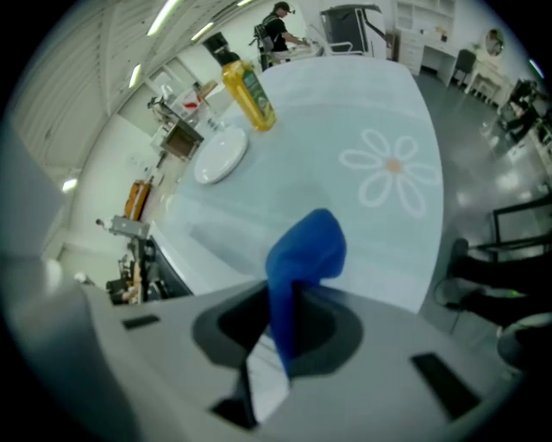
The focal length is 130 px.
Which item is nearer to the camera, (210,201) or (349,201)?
(349,201)

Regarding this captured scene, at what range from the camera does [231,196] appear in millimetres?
222

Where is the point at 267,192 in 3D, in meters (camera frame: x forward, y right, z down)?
(0.196, -0.020, -0.036)

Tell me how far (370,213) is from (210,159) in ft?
1.04

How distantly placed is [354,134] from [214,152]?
285 mm

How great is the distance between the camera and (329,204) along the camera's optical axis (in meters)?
0.16

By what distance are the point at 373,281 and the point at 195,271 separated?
0.941 feet

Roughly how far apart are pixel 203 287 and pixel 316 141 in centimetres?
32.1

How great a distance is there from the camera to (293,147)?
0.665 feet

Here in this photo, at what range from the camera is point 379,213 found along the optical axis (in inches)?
5.24

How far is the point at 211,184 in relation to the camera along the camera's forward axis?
0.831 ft

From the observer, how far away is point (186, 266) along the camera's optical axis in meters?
0.23

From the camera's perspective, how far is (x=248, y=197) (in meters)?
0.21

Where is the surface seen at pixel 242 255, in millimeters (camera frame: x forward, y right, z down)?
(184, -56, 59)

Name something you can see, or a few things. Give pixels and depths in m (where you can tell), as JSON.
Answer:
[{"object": "bottle", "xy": [249, 93]}, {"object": "plate", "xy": [219, 154], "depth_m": 0.246}]

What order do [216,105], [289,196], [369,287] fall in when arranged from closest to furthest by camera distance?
[369,287] → [289,196] → [216,105]

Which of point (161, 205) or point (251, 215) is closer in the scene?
point (251, 215)

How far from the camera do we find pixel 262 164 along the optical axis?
0.708 feet
